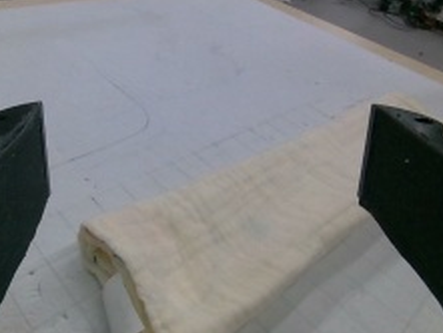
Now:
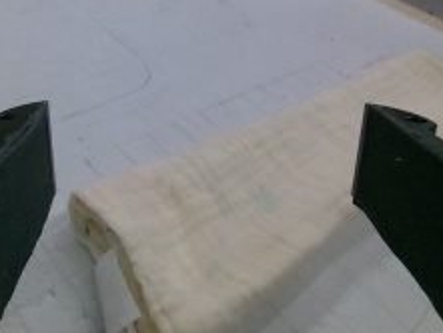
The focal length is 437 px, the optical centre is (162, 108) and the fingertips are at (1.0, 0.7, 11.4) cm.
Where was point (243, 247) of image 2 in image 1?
[234, 271]
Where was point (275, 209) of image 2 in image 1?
[263, 238]
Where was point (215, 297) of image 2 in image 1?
[210, 315]
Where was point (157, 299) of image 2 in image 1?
[158, 315]
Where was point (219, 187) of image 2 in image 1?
[212, 219]
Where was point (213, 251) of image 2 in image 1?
[208, 275]
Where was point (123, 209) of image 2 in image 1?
[126, 238]
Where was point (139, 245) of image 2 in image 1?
[141, 269]
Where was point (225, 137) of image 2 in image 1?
[217, 174]
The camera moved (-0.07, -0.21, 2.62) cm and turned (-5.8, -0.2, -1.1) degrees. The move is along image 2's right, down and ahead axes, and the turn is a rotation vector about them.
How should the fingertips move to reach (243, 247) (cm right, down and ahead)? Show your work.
Match in image 1: (234, 271)
Lens distortion: small
Corrected for the turn = (234, 271) rotated by (5.8, 0.2, 1.1) degrees = (231, 224)
Disparity in y = 224 − 247 = -23 px
Pixels from centre = 224 − 108 = 116 px
Depth = (focal length × move down − pixels from centre × move ahead) / disparity = (437 × (-0.21) − 116 × 2.62) / (-23) = (-91.77 − 303.92) / (-23) = -395.69 / (-23) = 17.2 cm
Right of the camera = (x − centre x) × depth / focal length = (243 − 162) × 17.2 / 437 = 3.2 cm
Down from the camera = (y − centre y) × depth / focal length = (247 − 108) × 17.2 / 437 = 5.5 cm
From the fingertips = (right, down, depth) − fingertips = (3.2, 5.5, 17.2) − (1.0, 0.7, 11.4) = (2.2, 4.8, 5.8) cm
Between the fingers? no
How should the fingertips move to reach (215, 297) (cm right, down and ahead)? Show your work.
Match in image 1: (210, 315)
Lens distortion: small
Corrected for the turn = (210, 315) rotated by (5.8, 0.2, 1.1) degrees = (206, 264)
Disparity in y = 264 − 297 = -33 px
Pixels from centre = 264 − 108 = 156 px
Depth = (focal length × move down − pixels from centre × move ahead) / disparity = (437 × (-0.21) − 156 × 2.62) / (-33) = (-91.77 − 408.72) / (-33) = -500.49 / (-33) = 15.2 cm
Right of the camera = (x − centre x) × depth / focal length = (215 − 162) × 15.2 / 437 = 1.8 cm
Down from the camera = (y − centre y) × depth / focal length = (297 − 108) × 15.2 / 437 = 6.6 cm
From the fingertips = (right, down, depth) − fingertips = (1.8, 6.6, 15.2) − (1.0, 0.7, 11.4) = (0.8, 5.9, 3.8) cm
Between the fingers? no
